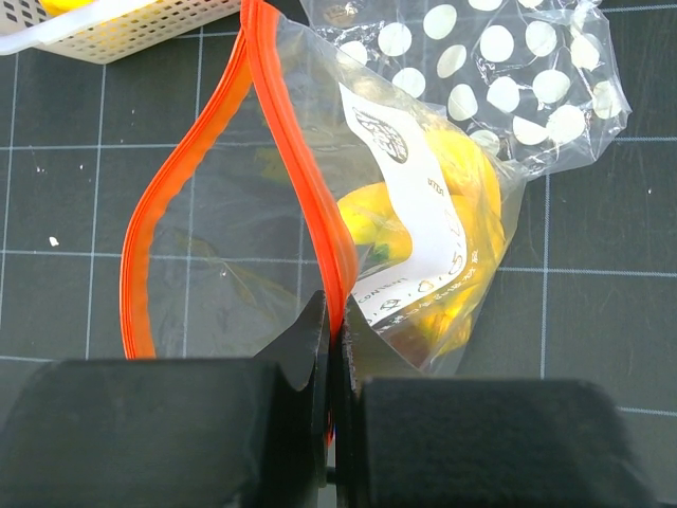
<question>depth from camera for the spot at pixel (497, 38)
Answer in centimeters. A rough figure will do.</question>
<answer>34 centimeters</answer>
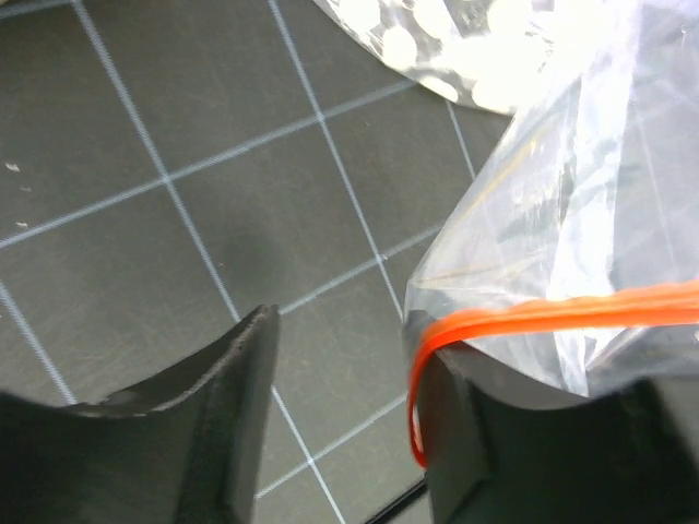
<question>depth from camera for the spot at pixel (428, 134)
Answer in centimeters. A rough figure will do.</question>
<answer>33 centimeters</answer>
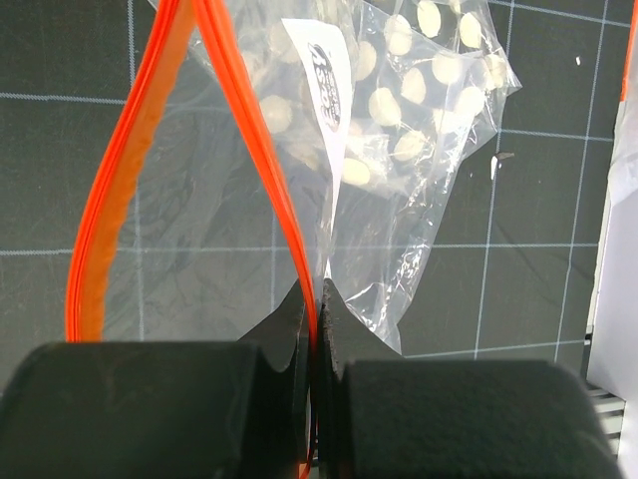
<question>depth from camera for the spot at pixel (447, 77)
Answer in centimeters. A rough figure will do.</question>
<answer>32 centimeters</answer>
